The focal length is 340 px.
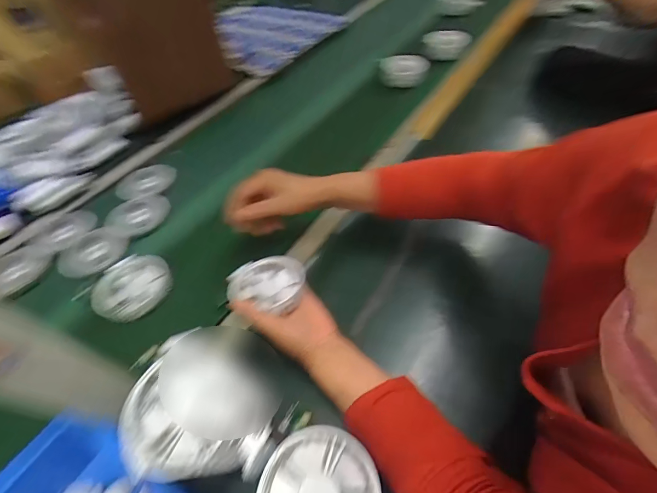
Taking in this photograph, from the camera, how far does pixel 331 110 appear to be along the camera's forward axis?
0.951 metres

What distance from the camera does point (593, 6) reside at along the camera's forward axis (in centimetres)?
85.2

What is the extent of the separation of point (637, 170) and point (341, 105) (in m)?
0.801

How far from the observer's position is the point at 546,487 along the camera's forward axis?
0.244m

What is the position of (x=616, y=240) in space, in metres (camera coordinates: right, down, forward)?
(0.192, -0.004, 0.229)

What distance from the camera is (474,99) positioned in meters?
0.749

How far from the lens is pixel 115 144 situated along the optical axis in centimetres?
74.8

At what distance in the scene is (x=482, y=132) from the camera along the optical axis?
76.2cm

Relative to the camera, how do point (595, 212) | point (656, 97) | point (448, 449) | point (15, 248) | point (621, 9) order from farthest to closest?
1. point (621, 9)
2. point (656, 97)
3. point (15, 248)
4. point (448, 449)
5. point (595, 212)

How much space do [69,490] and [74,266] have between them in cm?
32.7

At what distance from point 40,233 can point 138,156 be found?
0.226 metres

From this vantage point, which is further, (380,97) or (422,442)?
(380,97)

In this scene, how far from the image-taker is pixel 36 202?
62.4 centimetres

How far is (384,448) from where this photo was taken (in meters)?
0.336

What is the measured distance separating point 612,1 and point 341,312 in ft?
3.358

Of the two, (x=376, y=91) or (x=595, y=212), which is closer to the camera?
(x=595, y=212)

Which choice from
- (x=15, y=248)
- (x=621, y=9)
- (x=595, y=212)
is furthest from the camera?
(x=621, y=9)

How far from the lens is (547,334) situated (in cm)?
33.9

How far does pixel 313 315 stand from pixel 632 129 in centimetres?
34.5

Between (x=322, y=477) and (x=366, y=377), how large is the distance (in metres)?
0.134

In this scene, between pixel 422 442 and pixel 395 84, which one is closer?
pixel 422 442

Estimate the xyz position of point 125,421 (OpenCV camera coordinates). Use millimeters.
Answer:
(-163, 140, 275)

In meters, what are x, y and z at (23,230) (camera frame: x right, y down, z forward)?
(-0.538, -0.029, 0.605)
